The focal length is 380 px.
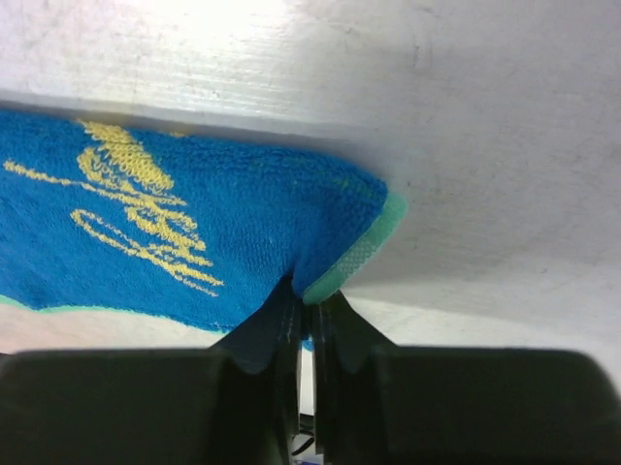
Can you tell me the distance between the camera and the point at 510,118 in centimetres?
7.8

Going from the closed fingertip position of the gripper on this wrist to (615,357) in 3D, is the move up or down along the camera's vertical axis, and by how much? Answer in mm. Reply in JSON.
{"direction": "down", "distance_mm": 35}

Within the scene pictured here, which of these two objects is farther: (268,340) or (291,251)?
(291,251)

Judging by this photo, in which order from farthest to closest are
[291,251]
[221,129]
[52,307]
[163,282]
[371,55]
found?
[52,307]
[163,282]
[291,251]
[221,129]
[371,55]

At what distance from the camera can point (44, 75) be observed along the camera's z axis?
0.292ft

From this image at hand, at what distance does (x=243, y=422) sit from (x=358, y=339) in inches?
1.59

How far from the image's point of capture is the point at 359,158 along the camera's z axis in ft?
0.308

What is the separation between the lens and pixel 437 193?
9.9 centimetres

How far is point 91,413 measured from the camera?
29 millimetres

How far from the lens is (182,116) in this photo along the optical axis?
0.303 ft

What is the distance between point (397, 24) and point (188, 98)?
0.158ft

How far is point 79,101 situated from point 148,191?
0.029 m

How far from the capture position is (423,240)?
4.59 inches

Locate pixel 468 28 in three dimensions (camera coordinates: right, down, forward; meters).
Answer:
(0.028, -0.035, 0.066)

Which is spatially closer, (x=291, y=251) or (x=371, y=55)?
(x=371, y=55)

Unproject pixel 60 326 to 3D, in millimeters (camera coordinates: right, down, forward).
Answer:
(-173, 67, 264)

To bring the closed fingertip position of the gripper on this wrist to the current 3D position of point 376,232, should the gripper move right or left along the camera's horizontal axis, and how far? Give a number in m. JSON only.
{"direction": "right", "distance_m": 0.022}

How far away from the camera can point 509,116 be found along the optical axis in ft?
0.256

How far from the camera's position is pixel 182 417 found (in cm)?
2.9

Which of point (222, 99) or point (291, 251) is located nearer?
point (222, 99)

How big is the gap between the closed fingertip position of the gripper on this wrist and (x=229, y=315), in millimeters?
42

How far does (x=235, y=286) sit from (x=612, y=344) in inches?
5.96

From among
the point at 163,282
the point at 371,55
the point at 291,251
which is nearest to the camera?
the point at 371,55

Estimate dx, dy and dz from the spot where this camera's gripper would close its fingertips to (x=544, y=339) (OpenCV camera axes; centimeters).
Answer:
(10.1, 2.6, 0.7)

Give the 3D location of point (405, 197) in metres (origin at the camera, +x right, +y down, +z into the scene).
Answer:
(0.026, -0.009, 0.102)

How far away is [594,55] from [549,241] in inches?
2.23

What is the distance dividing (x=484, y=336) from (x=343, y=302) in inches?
3.55
